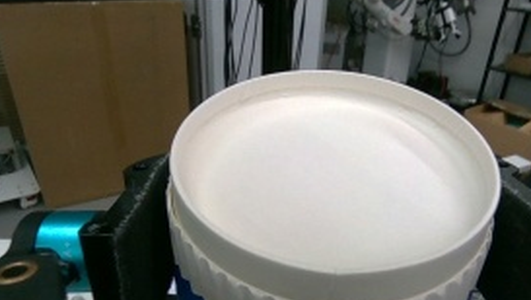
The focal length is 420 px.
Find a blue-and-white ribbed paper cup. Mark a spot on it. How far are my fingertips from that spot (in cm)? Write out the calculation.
Where the fingertips would meet: at (315, 228), depth: about 11.2 cm
Blue-and-white ribbed paper cup: at (335, 189), depth: about 8.6 cm
Ahead = object depth - fingertip depth = 8.6 - 11.2 = -2.6 cm
Right of the fingertips: about 0.2 cm
Down from the fingertips: about -0.9 cm
Distance = sqrt(ahead^2 + right^2 + down^2) = sqrt((-2.6)^2 + 0.2^2 + (-0.9)^2) = 2.8 cm
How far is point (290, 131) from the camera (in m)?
0.100
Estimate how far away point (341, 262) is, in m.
0.071
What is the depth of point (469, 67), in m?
3.116
